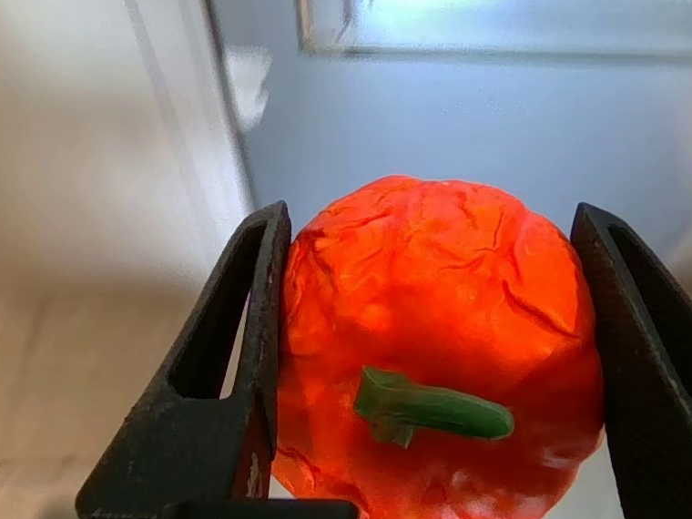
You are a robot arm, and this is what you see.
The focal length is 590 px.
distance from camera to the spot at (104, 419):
1091 mm
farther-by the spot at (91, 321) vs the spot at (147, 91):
492 mm
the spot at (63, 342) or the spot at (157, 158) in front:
the spot at (157, 158)
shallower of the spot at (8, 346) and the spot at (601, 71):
the spot at (601, 71)
